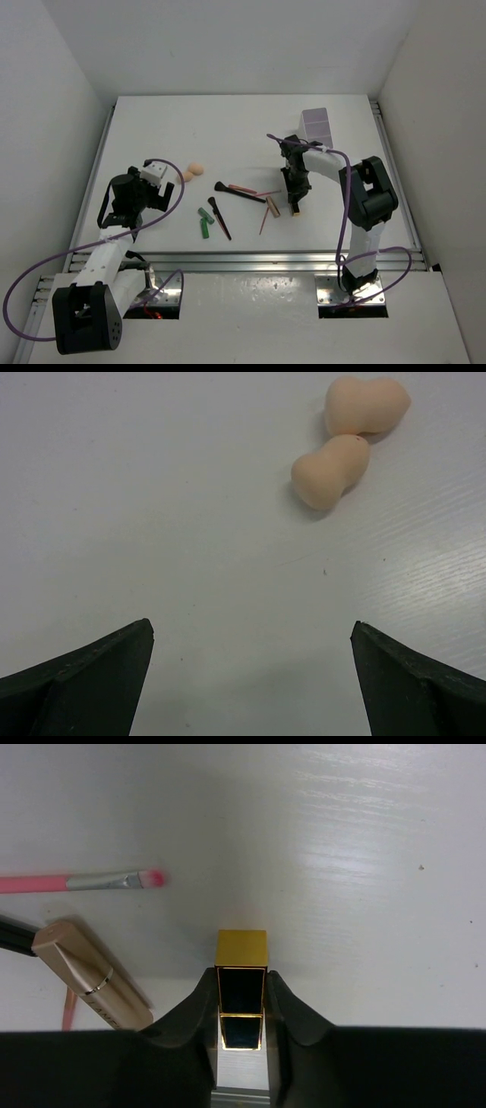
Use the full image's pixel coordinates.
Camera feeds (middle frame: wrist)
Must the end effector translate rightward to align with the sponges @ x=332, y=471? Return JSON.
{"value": true}
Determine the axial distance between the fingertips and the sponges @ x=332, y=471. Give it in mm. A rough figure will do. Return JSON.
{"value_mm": 117}
